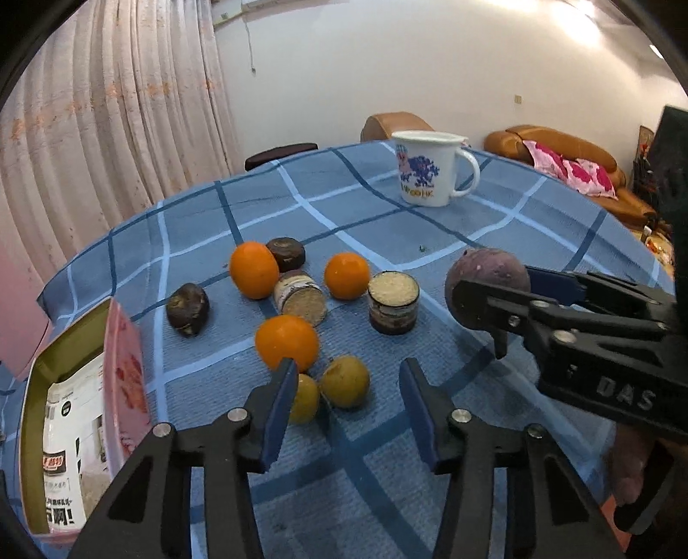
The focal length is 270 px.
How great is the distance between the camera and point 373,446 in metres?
0.119

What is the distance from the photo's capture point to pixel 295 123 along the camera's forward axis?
2.060 m

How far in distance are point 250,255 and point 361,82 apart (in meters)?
2.495

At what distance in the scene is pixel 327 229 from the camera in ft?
0.976

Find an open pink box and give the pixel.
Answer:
[125,379]

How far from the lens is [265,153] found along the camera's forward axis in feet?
6.416

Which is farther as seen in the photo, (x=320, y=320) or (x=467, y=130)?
(x=467, y=130)

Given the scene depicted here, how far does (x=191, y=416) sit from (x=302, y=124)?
2592mm

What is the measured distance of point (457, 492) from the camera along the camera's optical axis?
46mm

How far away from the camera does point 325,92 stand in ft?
6.138

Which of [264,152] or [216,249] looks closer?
[216,249]

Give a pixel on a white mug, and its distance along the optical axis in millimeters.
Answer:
(426, 168), 293 millimeters

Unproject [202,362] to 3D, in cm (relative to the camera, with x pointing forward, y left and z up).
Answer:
(16.9, 10.5, -4.8)

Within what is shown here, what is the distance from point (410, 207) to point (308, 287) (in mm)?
224

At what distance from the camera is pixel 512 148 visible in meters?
1.712

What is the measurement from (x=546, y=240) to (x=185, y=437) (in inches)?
13.73

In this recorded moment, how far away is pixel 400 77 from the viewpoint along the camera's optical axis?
5.703 ft

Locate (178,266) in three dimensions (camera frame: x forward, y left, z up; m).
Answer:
(0.276, 0.206, 0.036)

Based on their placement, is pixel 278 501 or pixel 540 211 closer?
pixel 278 501
